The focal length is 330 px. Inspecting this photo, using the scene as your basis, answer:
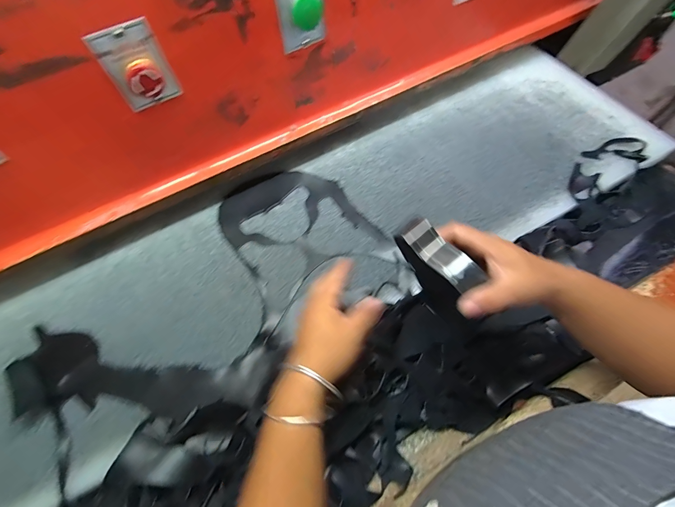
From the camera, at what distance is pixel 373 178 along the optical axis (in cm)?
60.1

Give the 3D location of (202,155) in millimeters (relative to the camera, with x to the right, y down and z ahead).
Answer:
(-207, -150, 503)

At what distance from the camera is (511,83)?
0.696 m

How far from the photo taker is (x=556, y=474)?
0.216 metres

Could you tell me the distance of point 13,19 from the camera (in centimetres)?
30.0

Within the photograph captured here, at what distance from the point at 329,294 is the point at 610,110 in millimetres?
717

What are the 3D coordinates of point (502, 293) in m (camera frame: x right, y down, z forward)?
(0.154, 0.037, 0.306)

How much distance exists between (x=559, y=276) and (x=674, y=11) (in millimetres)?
1000

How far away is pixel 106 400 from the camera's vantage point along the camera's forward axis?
17.36 inches

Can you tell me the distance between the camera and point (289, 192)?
23.14 inches

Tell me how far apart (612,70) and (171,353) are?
1.288 m

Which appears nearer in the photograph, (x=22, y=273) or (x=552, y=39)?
(x=22, y=273)

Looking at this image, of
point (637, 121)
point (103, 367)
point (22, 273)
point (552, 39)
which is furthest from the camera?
point (552, 39)

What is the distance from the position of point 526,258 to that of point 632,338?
0.146 metres

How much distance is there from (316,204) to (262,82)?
0.668 ft

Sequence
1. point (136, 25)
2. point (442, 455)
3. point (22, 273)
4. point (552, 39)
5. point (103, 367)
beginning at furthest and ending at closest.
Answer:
point (552, 39) > point (22, 273) > point (103, 367) > point (442, 455) > point (136, 25)

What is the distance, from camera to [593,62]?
2.809ft

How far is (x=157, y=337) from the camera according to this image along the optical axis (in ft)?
1.560

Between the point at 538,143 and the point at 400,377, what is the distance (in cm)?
51.4

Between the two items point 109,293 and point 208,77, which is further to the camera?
point 109,293

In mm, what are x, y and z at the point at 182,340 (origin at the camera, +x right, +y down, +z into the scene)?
(-222, 124, 471)

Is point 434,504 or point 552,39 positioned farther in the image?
point 552,39

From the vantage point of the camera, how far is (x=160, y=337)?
0.475 meters
